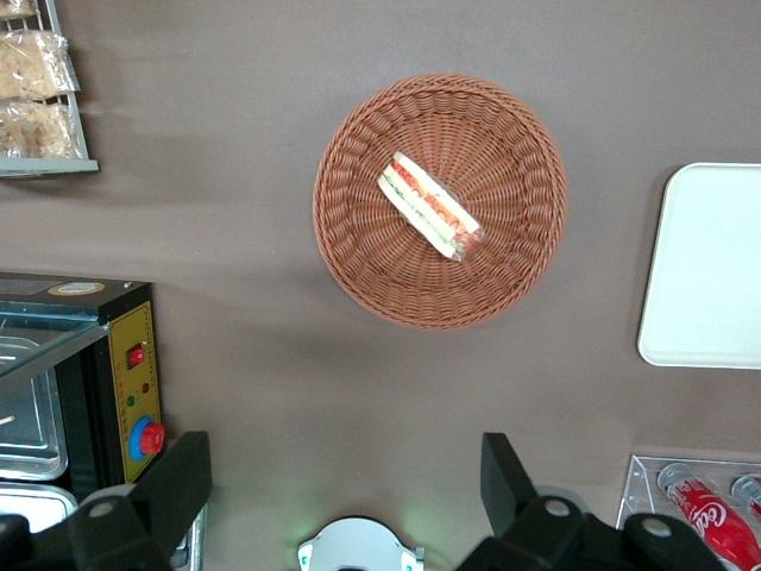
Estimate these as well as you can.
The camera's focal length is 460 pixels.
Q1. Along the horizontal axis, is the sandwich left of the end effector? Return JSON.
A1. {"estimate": false}

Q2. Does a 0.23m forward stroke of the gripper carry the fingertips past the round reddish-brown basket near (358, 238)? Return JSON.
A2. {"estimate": false}

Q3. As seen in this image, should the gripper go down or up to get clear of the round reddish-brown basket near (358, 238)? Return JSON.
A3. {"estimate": "down"}

